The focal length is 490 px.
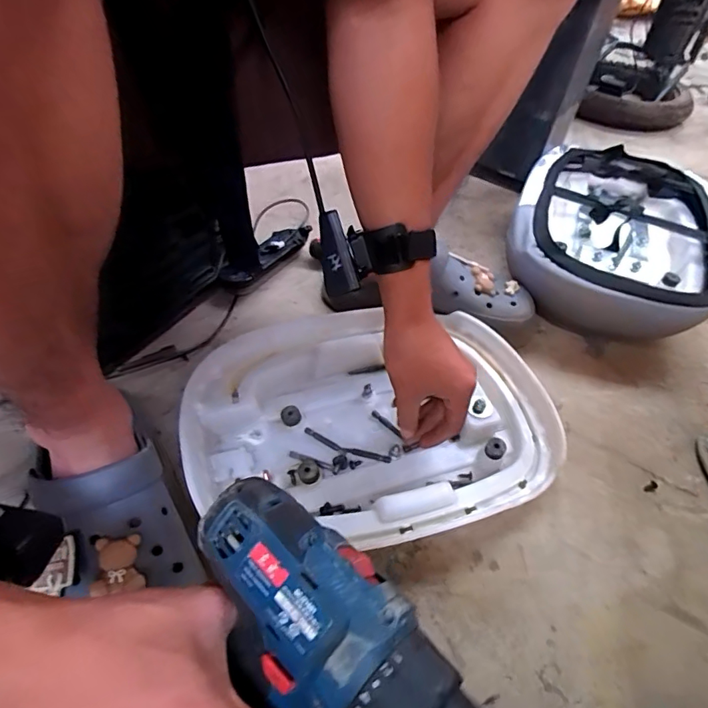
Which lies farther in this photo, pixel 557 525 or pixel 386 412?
pixel 386 412

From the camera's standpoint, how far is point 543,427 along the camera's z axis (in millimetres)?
497

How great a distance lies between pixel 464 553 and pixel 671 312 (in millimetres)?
385

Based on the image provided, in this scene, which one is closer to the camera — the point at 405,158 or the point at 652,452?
the point at 405,158

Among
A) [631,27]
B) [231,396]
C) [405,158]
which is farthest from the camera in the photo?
[631,27]

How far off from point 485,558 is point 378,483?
0.116 meters

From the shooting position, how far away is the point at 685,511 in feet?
1.512

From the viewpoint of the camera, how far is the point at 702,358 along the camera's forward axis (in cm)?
61.2

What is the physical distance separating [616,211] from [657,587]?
0.479 metres

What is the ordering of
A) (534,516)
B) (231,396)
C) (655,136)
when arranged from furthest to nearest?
(655,136), (231,396), (534,516)

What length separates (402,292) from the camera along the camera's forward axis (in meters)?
0.396

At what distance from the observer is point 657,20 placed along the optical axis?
1.218 meters

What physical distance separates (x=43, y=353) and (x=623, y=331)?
0.622 m

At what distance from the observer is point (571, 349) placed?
0.612 meters

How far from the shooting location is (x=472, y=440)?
499mm

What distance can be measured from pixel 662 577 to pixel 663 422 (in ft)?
0.624

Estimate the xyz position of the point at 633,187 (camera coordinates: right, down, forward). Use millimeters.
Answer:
(440, -259, 758)

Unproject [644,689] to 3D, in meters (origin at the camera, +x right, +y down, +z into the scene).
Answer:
(0.224, 0.259, 0.357)

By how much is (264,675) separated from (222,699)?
24mm

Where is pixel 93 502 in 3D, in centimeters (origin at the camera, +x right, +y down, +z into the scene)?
(-18.3, 10.6, 35.1)

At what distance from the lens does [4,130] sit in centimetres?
15.2

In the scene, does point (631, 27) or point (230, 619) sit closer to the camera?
point (230, 619)

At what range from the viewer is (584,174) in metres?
0.747
